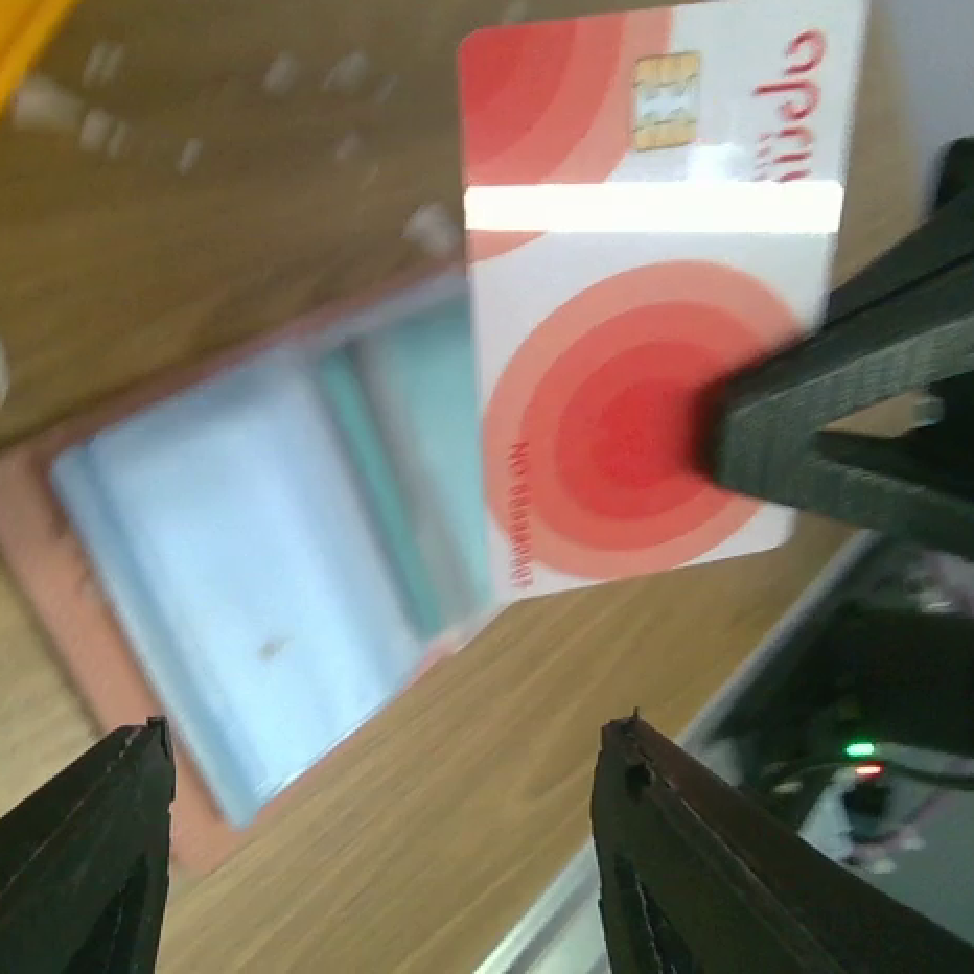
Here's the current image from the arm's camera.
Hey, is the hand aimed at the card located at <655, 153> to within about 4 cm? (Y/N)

N

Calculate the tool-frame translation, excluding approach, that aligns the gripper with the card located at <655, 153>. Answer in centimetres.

right by 3.7 cm, up by 6.4 cm

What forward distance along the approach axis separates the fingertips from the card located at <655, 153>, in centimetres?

~4.6 cm

